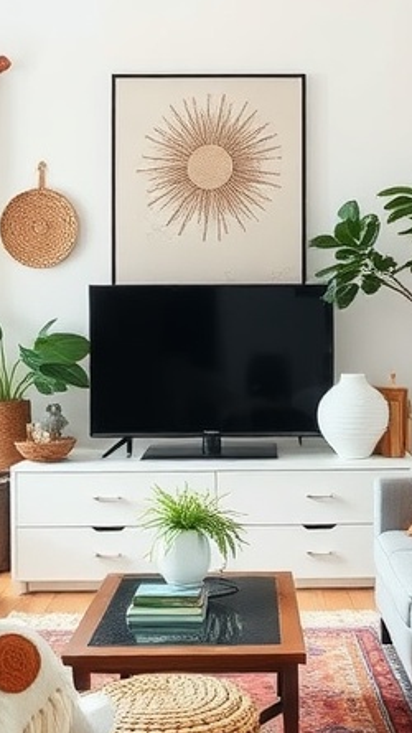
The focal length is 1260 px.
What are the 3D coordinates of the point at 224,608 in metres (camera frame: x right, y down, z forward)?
(0.05, 0.68, 3.58)

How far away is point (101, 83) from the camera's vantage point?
5761 mm

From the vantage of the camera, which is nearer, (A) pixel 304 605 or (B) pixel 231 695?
(B) pixel 231 695

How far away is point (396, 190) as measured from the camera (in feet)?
16.9

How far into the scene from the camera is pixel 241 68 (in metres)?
5.72

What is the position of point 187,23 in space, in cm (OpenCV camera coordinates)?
(-9, -157, 571)

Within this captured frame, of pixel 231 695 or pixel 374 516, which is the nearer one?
pixel 231 695

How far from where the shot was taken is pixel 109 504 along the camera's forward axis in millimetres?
5299

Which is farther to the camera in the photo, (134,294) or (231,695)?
(134,294)

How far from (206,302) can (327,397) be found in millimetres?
672

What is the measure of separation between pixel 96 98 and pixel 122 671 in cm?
327

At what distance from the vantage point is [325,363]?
18.1 feet

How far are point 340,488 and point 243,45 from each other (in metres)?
2.06

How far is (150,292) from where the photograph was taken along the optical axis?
555 centimetres

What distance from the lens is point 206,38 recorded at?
18.7 feet

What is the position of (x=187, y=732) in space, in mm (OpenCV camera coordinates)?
(-38, 761, 2684)

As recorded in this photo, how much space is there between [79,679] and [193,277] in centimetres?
283

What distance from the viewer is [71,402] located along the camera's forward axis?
19.2 feet

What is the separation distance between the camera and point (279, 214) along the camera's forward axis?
18.7ft

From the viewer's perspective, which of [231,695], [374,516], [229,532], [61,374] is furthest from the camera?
[61,374]

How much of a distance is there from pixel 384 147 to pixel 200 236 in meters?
0.94

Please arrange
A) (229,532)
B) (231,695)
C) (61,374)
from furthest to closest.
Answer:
(61,374) > (229,532) > (231,695)

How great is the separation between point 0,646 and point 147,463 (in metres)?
3.29
